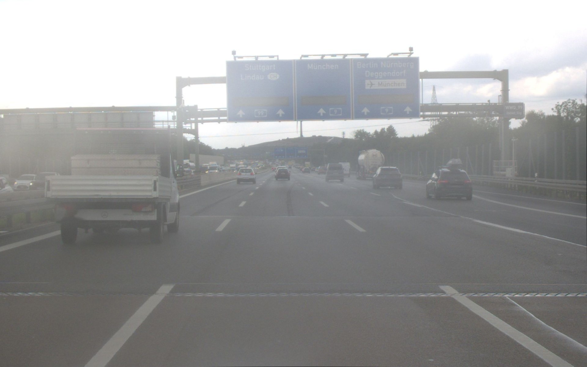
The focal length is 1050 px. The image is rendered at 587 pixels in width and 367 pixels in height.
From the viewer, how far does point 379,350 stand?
845 centimetres

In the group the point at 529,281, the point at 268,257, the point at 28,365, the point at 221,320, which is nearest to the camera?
the point at 28,365

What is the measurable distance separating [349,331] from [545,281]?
5199 mm

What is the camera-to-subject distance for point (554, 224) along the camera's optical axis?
2680 cm

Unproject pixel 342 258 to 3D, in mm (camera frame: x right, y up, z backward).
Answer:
(832, -1271, -17002)

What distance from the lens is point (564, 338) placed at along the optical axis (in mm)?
9214

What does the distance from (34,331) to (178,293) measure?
3.09 meters

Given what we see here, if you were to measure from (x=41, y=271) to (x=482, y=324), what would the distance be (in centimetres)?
699

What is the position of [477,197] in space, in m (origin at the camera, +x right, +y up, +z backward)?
(8.72, -0.82, -49.14)

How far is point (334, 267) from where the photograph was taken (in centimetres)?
1531

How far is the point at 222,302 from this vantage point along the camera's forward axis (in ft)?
36.9

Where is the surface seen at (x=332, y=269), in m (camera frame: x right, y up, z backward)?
(0.59, -1.30, -15.18)

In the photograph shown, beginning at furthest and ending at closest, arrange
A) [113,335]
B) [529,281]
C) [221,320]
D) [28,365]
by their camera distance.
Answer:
[529,281], [221,320], [113,335], [28,365]

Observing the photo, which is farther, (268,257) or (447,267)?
(268,257)

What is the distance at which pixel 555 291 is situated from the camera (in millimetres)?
12951

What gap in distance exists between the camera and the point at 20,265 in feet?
51.4

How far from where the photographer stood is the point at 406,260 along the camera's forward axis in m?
16.7

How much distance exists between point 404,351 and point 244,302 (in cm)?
345

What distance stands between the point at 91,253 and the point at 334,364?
10809mm

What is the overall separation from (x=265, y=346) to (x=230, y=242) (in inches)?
462

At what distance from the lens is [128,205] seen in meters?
18.1

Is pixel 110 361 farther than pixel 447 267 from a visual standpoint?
No

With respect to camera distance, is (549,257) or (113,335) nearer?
(113,335)
